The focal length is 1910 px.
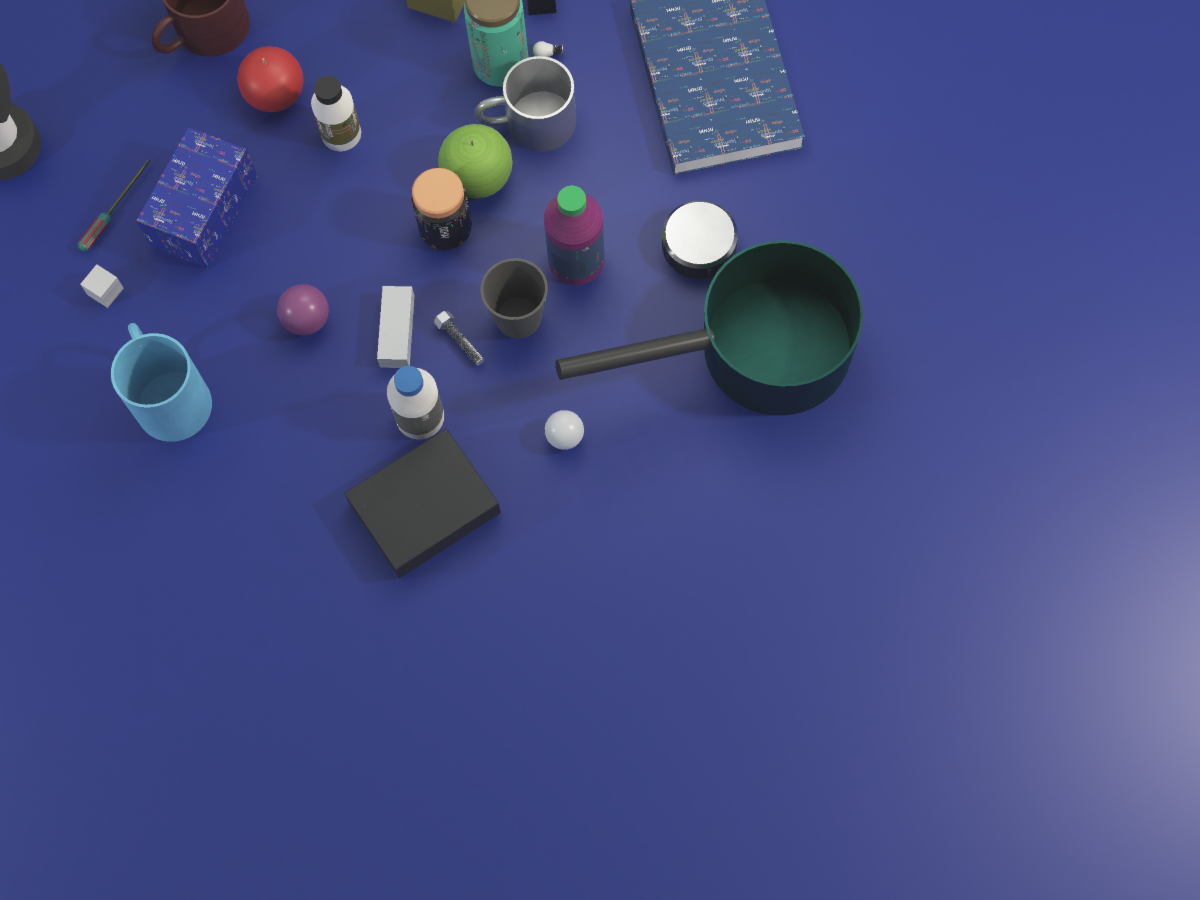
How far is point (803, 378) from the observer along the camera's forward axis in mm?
2111

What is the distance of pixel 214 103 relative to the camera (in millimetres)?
2248

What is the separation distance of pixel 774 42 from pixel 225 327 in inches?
28.17

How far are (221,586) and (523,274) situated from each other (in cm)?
47.3

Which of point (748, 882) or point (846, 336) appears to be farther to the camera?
point (846, 336)

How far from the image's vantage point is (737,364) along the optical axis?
2.119m

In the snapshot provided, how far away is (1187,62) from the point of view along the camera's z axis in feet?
7.340

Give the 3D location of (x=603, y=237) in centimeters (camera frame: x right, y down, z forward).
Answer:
(0.4, -23.5, 211.3)

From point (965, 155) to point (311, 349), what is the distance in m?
0.783

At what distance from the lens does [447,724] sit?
1996mm

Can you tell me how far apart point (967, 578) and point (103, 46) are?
1188 mm

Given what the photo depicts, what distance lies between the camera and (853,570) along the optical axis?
2.041 m

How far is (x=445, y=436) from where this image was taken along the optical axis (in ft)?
6.772

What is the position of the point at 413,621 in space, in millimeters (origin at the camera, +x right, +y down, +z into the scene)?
(-199, 183, 2033)

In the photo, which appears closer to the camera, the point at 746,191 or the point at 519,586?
the point at 519,586

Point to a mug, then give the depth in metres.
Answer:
(204, 26), 2.208 metres

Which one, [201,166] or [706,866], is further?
[201,166]

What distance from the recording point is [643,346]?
79.36 inches

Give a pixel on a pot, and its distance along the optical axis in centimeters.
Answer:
(762, 330), 213.2 centimeters
